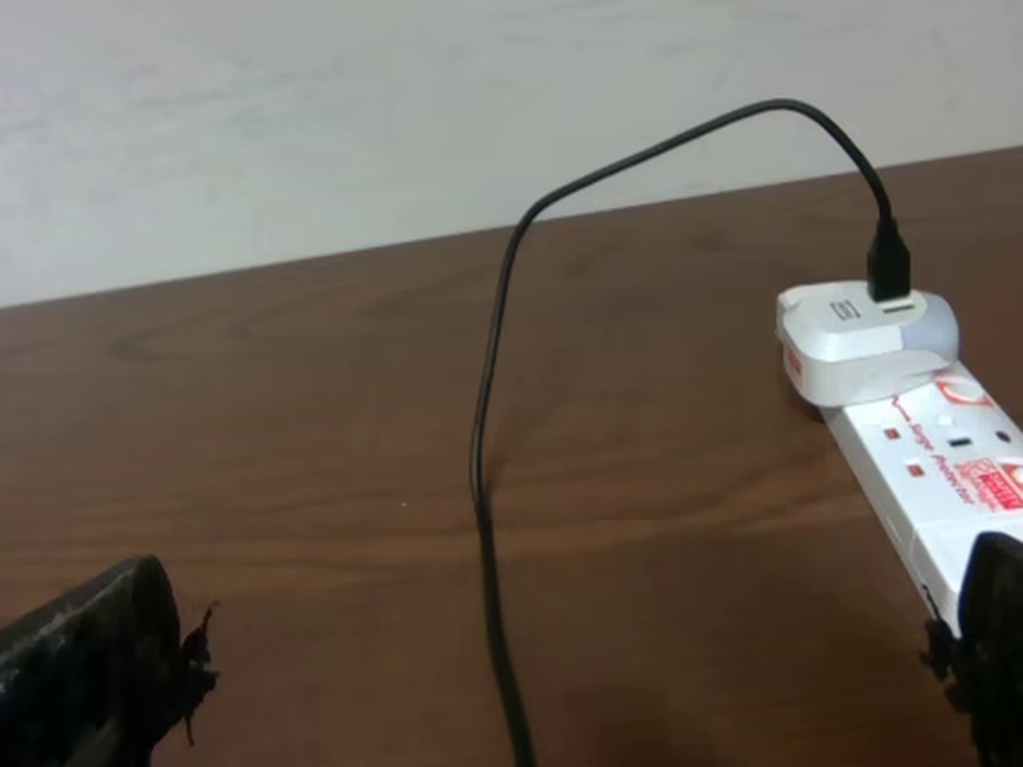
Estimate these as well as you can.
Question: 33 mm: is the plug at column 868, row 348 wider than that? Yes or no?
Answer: Yes.

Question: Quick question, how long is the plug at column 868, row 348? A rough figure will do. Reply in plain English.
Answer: Around 72 mm long.

